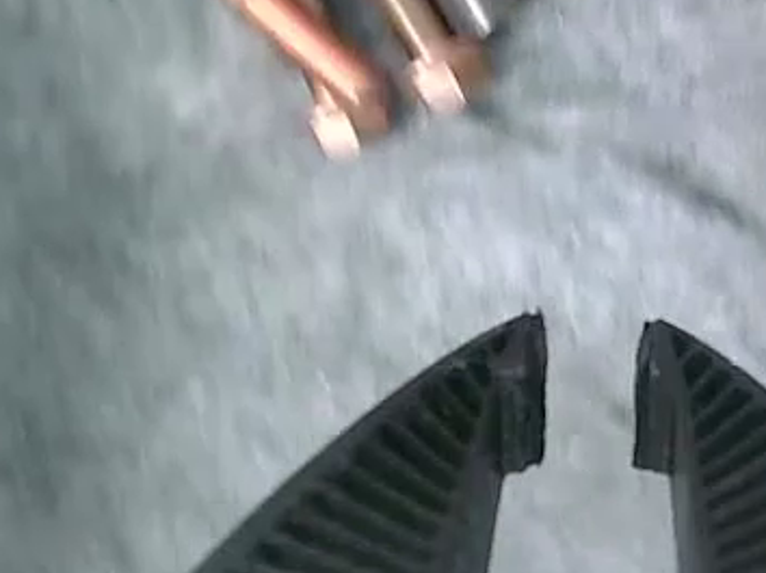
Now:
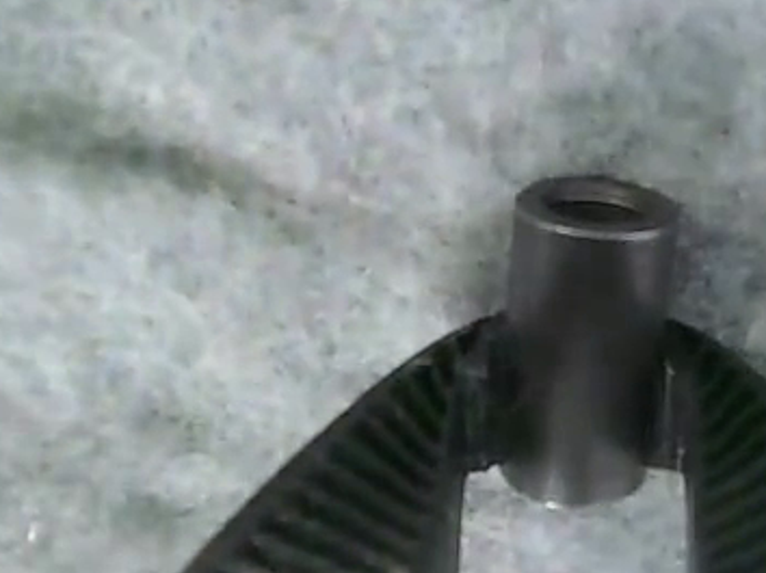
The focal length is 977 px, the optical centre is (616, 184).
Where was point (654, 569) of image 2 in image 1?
out of view
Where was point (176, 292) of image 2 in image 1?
[677, 253]
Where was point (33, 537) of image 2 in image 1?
hidden
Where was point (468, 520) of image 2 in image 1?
out of view
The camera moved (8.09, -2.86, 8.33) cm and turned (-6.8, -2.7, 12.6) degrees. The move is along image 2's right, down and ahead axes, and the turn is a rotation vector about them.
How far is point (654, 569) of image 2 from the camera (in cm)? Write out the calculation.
Match in image 1: out of view, so can't triangulate
Depth by eye ≈ 14.2 cm
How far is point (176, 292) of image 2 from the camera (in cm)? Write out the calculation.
Match in image 1: (677, 253)
Lens distortion: small
Corrected for the turn = (677, 253) rotated by (6.8, 2.7, -12.6) degrees = (724, 118)
Disparity in x = 724 - 176 = 548 px
Pixels from centre = 724 - 616 = 108 px
Depth = (focal length · move right - pixels from centre · move ahead) / disparity = (977 · 8.09 - 108 · 8.33) / 548 = (7903.93 - 899.64) / 548 = 7004.29 / 548 = 12.8 cm
